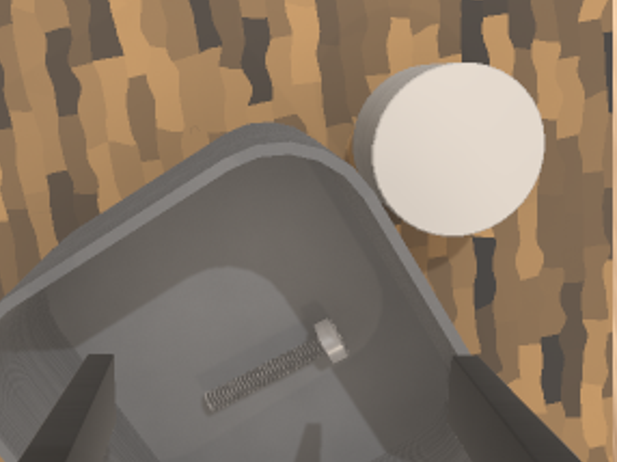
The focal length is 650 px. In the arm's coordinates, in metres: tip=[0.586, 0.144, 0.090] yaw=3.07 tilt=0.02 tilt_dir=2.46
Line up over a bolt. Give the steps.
Bolt: at (281, 365)
Going straight down, the gripper lands at: (261, 263)
Gap right in the image ≈ 0.008 m
Gap up in the image ≈ -0.036 m
Image right, in the arm's axes = (cos(yaw), sin(yaw)) = (cos(3.07), sin(3.07)) = (-0.997, 0.072)
Image up, in the arm's axes = (-sin(yaw), cos(yaw)) = (-0.072, -0.997)
Move = gap right · image right + gap up · image up = 0.008 · (-0.997, 0.072) + (-0.036) · (-0.072, -0.997) = (-0.005, 0.036) m
New position = tip + move = (0.586, 0.144) + (-0.005, 0.036) = (0.581, 0.180) m
Distance to move = √((-0.005)² + 0.036²) = 0.036 m
Lined up to begin with (within 0.02 m)? 0.036 ≥ 0.02, so no
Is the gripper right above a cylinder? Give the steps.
Cylinder: at (449, 145)
Going straight down, the gripper lands at: (261, 263)
Gap right in the image ≈ 0.055 m
Gap up in the image ≈ 0.045 m
Image right, in the arm's axes = (cos(yaw), sin(yaw)) = (cos(3.07), sin(3.07)) = (-0.997, 0.072)
Image up, in the arm's axes = (-sin(yaw), cos(yaw)) = (-0.072, -0.997)
Move = gap right · image right + gap up · image up = 0.055 · (-0.997, 0.072) + 0.045 · (-0.072, -0.997) = (-0.058, -0.041) m
New position = tip + move = (0.586, 0.144) + (-0.058, -0.041) = (0.528, 0.103) m
Distance to move = √((-0.058)² + (-0.041)²) = 0.071 m
Lined up (within 0.02 m)? 0.071 ≥ 0.02, so no
